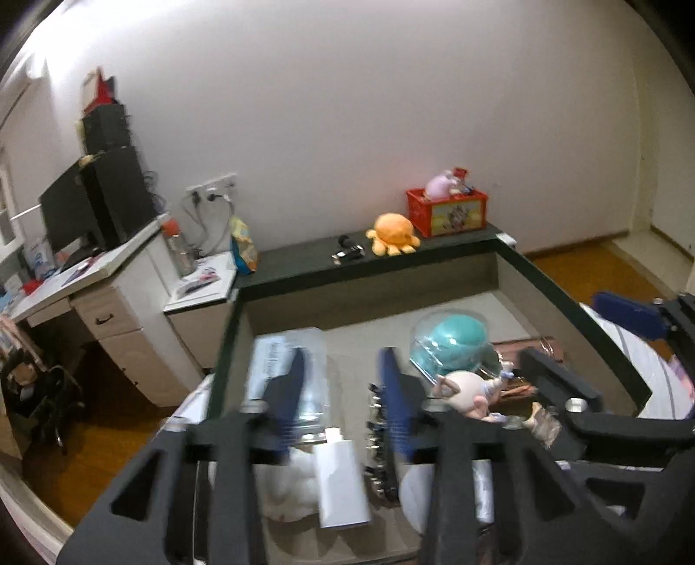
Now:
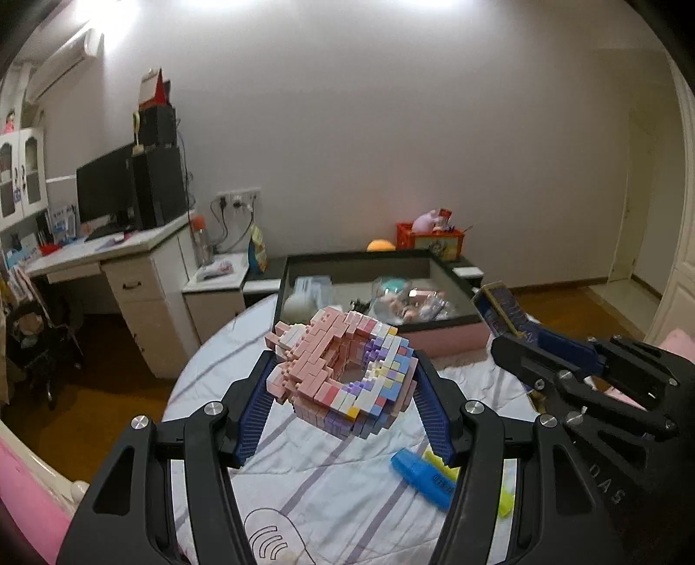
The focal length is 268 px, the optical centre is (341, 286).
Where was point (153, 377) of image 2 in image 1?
[155, 407]
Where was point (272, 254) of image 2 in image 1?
[262, 248]
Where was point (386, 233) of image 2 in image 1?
[394, 204]
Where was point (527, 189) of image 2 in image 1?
[545, 139]
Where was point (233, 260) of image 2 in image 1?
[216, 264]
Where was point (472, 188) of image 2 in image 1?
[487, 141]
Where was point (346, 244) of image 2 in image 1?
[349, 223]
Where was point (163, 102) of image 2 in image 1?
[108, 101]
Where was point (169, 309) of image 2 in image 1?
[149, 338]
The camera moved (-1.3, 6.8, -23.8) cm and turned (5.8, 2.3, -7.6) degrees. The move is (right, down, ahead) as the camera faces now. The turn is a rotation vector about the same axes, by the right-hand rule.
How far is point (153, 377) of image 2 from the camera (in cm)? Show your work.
In image 1: (155, 407)
Lens distortion: too large to triangulate
Estimated depth ~ 112.9 cm
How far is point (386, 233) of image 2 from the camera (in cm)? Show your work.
In image 1: (394, 204)
Lens distortion: small
Corrected for the turn = (394, 204) rotated by (-5.8, -2.3, 7.6) degrees = (390, 240)
Disparity in y = 240 - 233 = 7 px, too small to triangulate
Estimated depth ~ 147.0 cm
